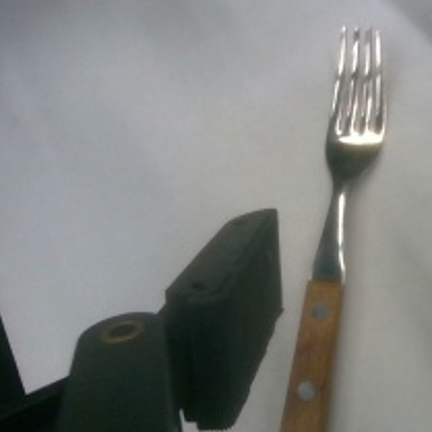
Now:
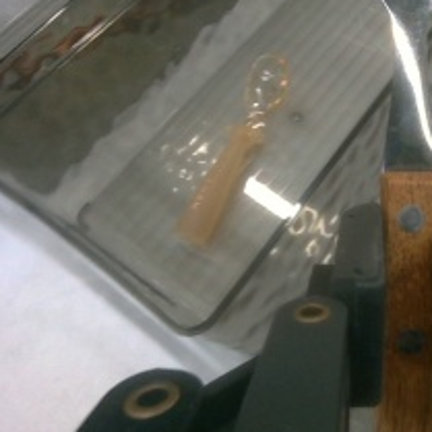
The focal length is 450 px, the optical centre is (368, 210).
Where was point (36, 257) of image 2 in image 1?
[398, 23]
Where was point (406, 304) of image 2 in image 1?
moved
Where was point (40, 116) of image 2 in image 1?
out of view
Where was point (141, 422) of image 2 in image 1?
on the gripper
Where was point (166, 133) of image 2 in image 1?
out of view
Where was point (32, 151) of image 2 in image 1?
out of view
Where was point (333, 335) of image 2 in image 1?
on the gripper
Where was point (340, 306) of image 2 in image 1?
on the gripper
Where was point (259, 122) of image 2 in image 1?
out of view
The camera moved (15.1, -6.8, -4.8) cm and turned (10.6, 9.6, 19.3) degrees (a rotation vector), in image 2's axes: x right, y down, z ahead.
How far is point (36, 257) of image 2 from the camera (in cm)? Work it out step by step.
Same point in image 1: (398, 23)
Lens distortion: small
With the camera's turn undone = (398, 23) rotated by (-10.6, -9.6, -19.3) degrees = (277, 124)
Parallax in x = 277 - 36 = 241 px
Pixels from centre = 277 - 368 = -91 px
Depth = (focal length * move right - pixels from centre * move ahead) / parallax = (450 * 15.1 - (-91) * (-4.8)) / 241 = (6795 - 436.8) / 241 = 6358.2 / 241 = 26.4 cm
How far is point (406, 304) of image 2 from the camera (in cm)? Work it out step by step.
Same point in image 1: it moved, so can't triangulate
Estimated depth ≈ 8.7 cm
